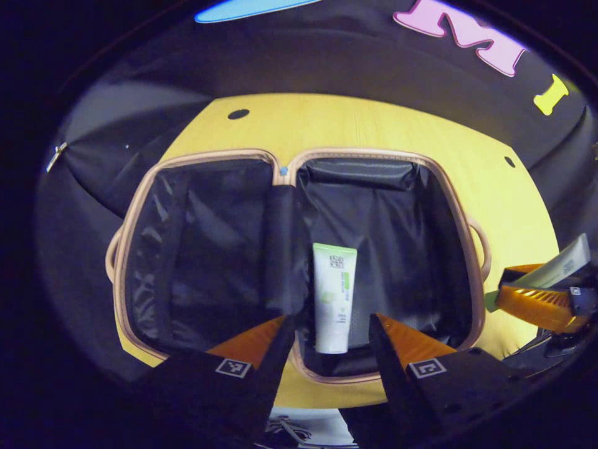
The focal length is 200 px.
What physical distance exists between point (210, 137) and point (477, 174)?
61.0cm

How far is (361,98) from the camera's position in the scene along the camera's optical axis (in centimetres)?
39.9

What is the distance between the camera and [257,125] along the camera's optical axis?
35.2cm

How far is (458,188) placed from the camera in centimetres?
30.2

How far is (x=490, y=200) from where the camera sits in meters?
0.29

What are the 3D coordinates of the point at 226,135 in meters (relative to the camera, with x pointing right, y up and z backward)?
(-0.152, 0.199, -0.344)

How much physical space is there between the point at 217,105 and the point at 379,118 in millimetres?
405

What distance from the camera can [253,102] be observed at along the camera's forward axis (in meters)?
0.39

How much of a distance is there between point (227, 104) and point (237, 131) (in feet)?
0.51

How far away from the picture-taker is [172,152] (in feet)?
1.11

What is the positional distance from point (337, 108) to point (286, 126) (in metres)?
0.14

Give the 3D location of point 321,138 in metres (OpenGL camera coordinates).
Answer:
(0.035, 0.177, -0.331)

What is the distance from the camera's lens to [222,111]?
38.6 centimetres

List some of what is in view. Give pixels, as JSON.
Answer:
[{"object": "suitcase", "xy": [482, 299]}]

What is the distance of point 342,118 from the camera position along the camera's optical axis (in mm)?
359
